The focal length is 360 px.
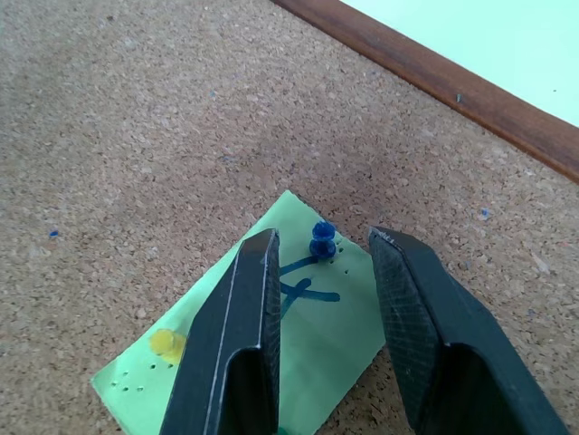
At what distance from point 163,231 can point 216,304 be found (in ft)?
0.182

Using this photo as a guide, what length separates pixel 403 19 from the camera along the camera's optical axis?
0.518 ft

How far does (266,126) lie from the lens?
0.130m

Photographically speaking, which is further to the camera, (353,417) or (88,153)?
(88,153)

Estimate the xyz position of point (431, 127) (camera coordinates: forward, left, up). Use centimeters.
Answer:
(12.5, -5.2, 3.2)

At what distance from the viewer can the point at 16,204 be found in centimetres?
12.2

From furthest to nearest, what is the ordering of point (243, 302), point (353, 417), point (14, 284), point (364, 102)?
point (364, 102) → point (14, 284) → point (353, 417) → point (243, 302)

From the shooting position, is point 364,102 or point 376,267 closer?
point 376,267

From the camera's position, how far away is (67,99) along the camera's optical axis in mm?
142

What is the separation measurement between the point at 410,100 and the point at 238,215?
76 millimetres

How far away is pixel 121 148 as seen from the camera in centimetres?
12.9

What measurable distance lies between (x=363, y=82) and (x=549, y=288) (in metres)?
0.093

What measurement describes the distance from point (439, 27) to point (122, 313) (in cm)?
16.8

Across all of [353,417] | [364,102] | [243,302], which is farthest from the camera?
[364,102]

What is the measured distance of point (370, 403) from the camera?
0.090 meters

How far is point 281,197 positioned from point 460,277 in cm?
5.9

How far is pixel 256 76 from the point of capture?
0.141m

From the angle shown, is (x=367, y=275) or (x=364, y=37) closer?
(x=367, y=275)

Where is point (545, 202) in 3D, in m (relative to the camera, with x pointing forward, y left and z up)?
(0.111, -0.082, 0.005)

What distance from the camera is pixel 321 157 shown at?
123 millimetres

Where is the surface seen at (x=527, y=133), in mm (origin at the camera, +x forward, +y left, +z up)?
(120, -83, 29)

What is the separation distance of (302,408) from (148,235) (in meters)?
0.069

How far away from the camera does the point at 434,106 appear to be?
12.9 cm
